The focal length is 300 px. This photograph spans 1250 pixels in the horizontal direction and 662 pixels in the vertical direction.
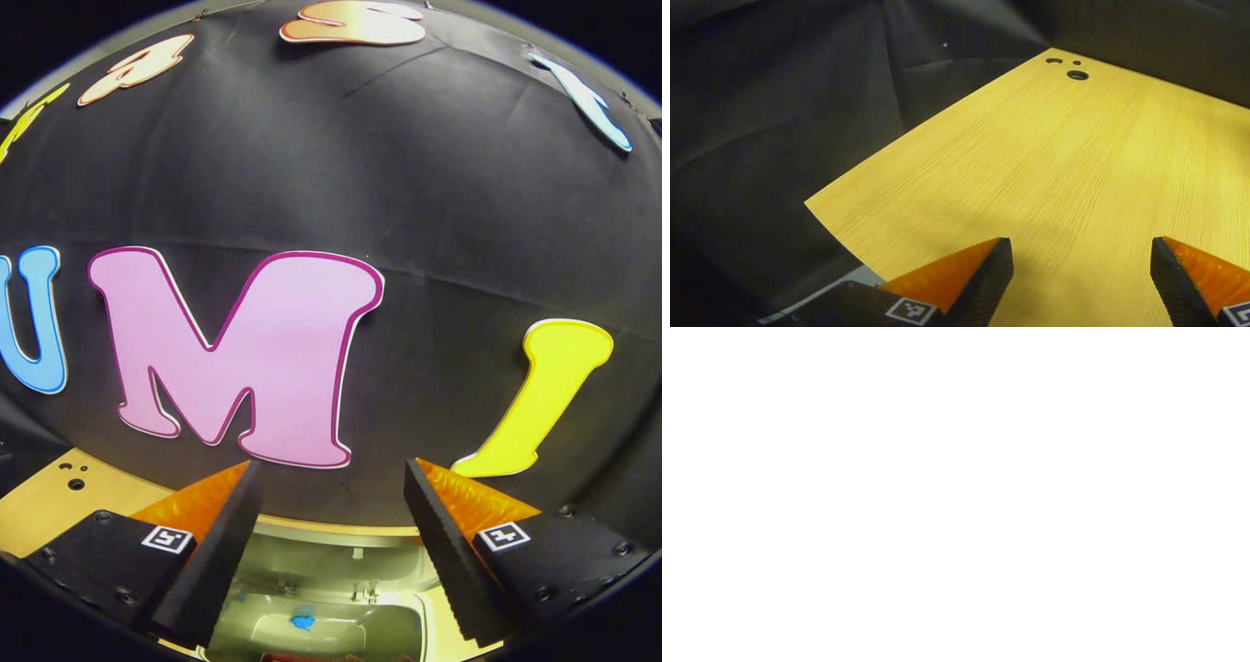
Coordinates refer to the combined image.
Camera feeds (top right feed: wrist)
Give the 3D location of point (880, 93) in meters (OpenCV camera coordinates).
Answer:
(-0.230, -0.203, 0.791)

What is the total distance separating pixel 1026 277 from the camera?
0.293 m

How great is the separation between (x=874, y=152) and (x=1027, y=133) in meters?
0.542

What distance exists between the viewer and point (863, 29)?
2.177 ft

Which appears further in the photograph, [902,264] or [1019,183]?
[1019,183]

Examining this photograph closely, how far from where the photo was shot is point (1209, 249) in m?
0.264

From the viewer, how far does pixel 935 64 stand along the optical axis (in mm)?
802

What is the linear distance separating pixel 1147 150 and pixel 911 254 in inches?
16.11

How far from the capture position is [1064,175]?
0.402m

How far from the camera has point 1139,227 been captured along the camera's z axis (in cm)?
31.6

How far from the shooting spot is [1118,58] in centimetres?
61.3

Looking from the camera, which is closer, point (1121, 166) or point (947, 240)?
point (947, 240)

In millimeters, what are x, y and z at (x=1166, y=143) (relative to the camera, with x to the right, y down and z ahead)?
(363, -31, 433)

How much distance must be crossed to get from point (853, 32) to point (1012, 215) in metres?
0.621

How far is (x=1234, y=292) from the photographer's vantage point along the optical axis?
68mm

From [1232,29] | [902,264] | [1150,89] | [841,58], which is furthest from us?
[841,58]

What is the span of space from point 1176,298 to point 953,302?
93 millimetres
